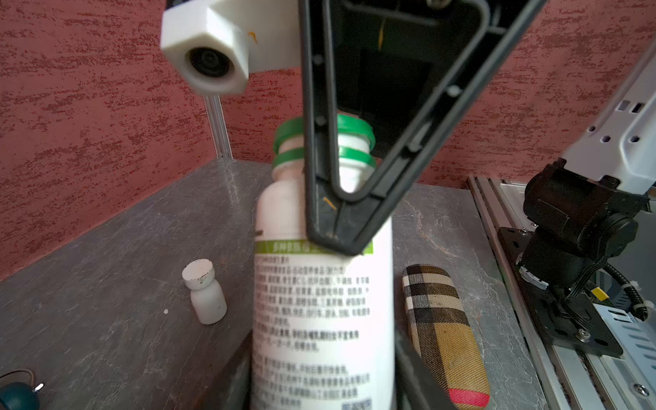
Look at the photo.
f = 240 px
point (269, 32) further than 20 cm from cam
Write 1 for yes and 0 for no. 0
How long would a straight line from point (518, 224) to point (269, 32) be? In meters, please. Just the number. 0.517
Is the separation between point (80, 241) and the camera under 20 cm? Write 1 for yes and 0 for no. 0
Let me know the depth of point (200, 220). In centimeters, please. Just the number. 47.3
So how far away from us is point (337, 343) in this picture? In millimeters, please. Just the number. 67
